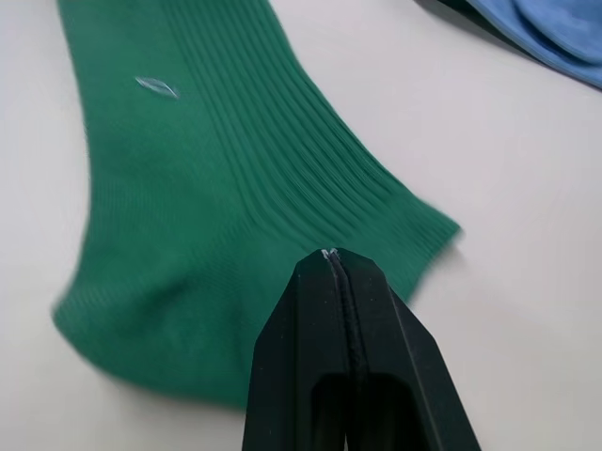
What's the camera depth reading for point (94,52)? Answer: 0.14 m
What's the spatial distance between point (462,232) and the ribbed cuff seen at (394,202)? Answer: 0.03 m
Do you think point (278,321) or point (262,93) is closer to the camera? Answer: Point (278,321)
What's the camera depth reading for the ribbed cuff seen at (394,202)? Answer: 0.12 m
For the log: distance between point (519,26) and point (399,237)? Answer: 0.15 m
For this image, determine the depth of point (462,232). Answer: 0.13 m
